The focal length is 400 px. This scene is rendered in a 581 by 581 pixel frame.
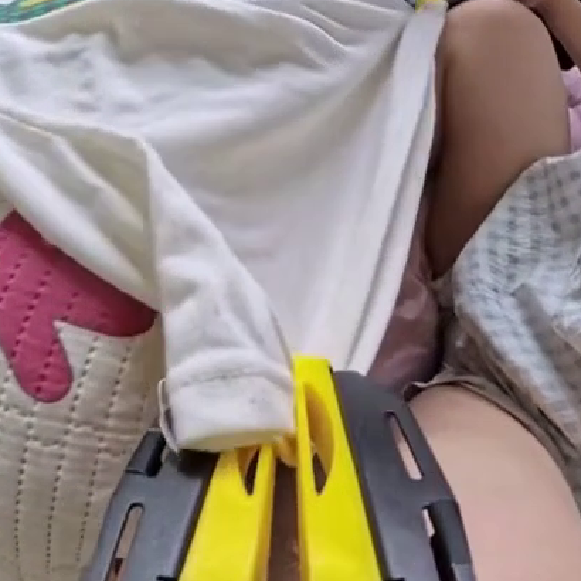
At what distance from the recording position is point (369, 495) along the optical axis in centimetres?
7.2

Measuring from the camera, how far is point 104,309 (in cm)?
14.8

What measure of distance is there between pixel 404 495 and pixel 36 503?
0.480 ft

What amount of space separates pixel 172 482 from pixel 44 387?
9.2 centimetres

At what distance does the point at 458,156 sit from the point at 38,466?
43.8 cm

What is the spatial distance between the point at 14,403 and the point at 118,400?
43 mm

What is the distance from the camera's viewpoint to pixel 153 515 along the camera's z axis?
66 millimetres

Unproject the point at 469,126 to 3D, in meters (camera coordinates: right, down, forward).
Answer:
(0.181, -0.171, 0.370)

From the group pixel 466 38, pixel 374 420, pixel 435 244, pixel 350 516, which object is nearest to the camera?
pixel 350 516

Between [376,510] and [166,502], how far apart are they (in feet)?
0.138

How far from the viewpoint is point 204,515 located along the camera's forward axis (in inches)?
2.69

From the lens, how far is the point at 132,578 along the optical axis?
0.054 metres

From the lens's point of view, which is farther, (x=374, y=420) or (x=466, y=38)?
(x=466, y=38)

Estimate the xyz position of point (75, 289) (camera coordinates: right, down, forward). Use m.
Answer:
(-0.086, -0.002, 0.147)

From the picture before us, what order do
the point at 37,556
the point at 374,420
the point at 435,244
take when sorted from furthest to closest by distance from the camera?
1. the point at 435,244
2. the point at 37,556
3. the point at 374,420

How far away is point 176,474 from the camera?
76 millimetres

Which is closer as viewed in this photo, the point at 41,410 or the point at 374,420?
the point at 374,420

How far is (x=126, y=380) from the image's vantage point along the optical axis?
144mm

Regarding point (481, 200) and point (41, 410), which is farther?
point (481, 200)

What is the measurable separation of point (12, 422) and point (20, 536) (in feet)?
0.177

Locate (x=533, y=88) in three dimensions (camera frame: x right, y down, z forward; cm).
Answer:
(23.1, -20.2, 32.2)

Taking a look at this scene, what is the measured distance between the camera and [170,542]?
0.061 m

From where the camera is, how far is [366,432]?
0.088 m
